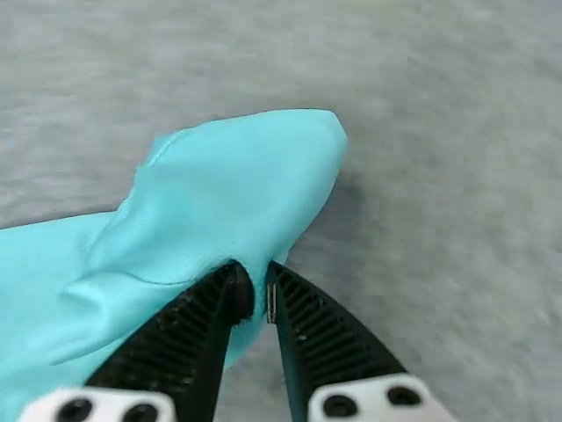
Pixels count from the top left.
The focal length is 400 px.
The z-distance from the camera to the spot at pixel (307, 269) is 24.6 cm.
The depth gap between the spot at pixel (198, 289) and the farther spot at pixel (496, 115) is 15.7 cm.
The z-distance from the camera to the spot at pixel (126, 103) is 25.0 cm.
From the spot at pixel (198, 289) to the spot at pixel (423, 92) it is 22.1 cm.
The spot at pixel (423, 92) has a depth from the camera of 26.8 cm.
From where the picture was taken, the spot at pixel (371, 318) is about 24.7 cm away.
